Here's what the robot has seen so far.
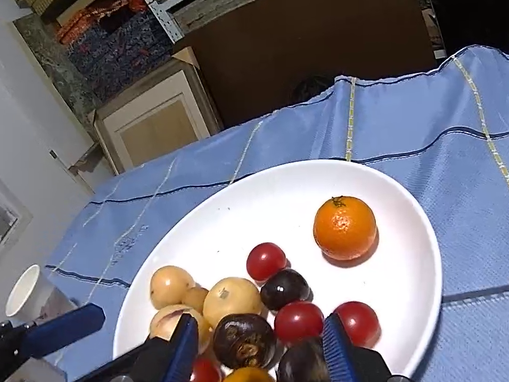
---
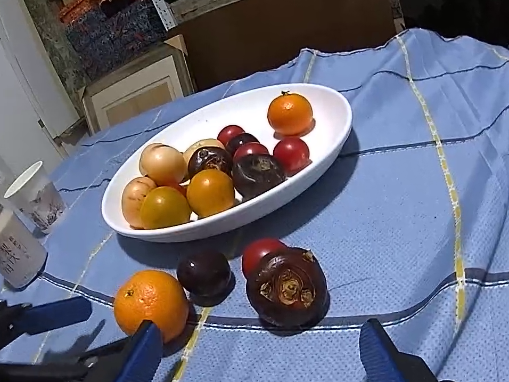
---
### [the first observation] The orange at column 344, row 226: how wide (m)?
I'd estimate 0.045 m.

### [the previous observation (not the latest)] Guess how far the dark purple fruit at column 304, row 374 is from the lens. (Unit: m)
About 0.162 m from the camera.

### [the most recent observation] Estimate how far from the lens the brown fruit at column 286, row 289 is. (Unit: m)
0.163 m from the camera.

